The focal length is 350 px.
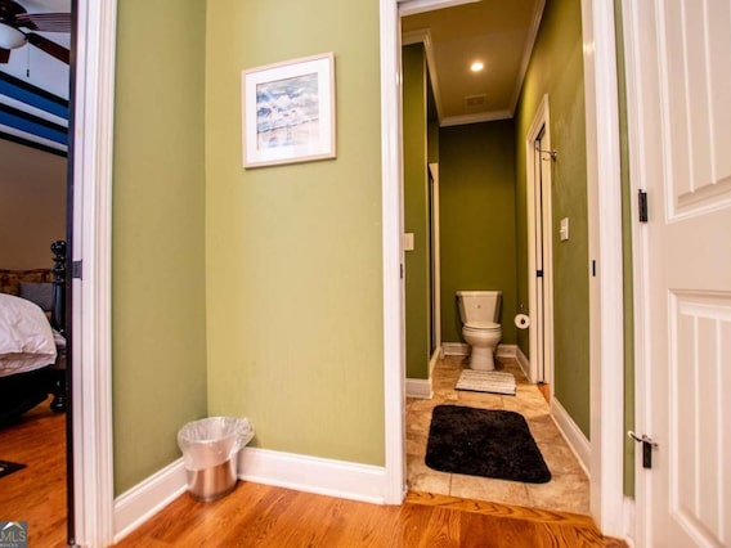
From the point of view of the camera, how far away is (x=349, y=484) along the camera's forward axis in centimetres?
145

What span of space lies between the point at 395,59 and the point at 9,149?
5138 millimetres

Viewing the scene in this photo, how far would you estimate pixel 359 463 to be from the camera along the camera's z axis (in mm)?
1450

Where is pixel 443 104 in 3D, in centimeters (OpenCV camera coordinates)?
(87, -190, 394)

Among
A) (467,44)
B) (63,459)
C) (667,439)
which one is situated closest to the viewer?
(667,439)

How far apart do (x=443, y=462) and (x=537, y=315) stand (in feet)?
6.03

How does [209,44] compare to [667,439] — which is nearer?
[667,439]

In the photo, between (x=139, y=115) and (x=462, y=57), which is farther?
(x=462, y=57)

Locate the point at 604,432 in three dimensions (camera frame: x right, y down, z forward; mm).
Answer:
(823, 549, 1222)

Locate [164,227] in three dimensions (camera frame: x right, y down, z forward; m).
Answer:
(-0.84, -0.20, 1.44)

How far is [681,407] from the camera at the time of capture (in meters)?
0.96

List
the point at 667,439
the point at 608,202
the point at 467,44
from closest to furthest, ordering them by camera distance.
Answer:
the point at 667,439 → the point at 608,202 → the point at 467,44

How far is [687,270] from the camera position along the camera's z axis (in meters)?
0.92

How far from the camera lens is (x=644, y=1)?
3.54 feet

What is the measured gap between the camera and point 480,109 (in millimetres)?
4011

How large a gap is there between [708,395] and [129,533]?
1.82 meters

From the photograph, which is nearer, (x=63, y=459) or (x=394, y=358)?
(x=394, y=358)

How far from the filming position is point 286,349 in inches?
61.1

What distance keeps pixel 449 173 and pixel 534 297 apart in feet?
6.13

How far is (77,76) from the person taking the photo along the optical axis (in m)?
1.17

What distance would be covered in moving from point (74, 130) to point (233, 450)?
1.35 meters

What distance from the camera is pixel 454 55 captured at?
3.06 metres

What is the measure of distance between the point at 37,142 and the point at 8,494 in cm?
465
